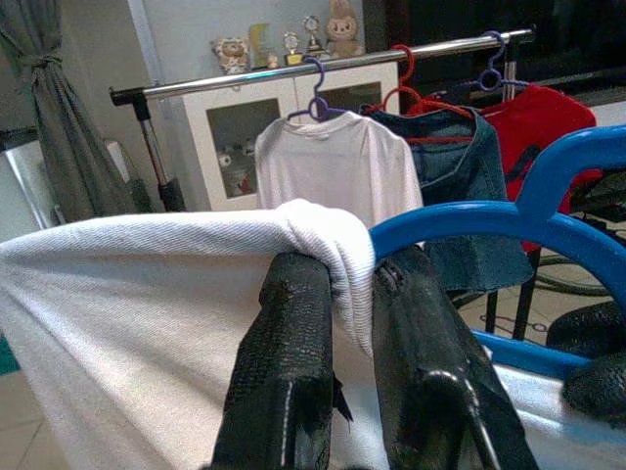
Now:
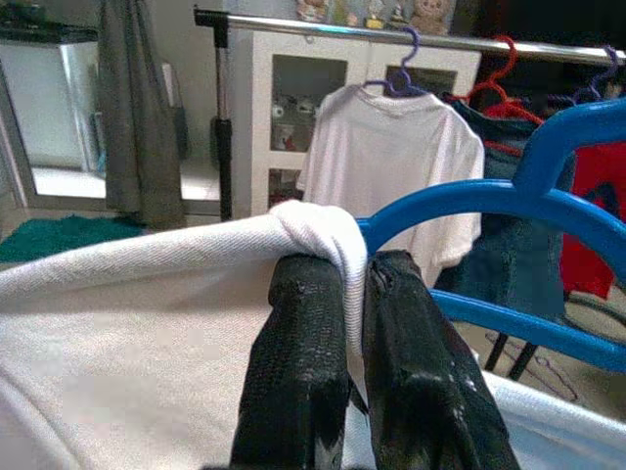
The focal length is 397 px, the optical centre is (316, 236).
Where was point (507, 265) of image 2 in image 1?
[470, 244]
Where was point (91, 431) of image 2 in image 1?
out of view
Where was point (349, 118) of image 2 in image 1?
[284, 151]
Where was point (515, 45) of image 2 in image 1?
[412, 48]
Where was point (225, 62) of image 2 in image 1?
[152, 131]
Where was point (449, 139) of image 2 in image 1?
[376, 146]
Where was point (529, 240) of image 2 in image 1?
hidden
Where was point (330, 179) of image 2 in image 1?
hidden
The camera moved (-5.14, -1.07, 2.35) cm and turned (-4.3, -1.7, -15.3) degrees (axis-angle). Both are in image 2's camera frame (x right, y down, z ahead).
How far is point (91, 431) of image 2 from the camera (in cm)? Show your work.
In image 1: out of view, so can't triangulate
Depth by eye ≈ 13.4 cm
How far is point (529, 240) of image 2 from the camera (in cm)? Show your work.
In image 1: hidden, so can't triangulate
Depth by eye ≈ 71.7 cm
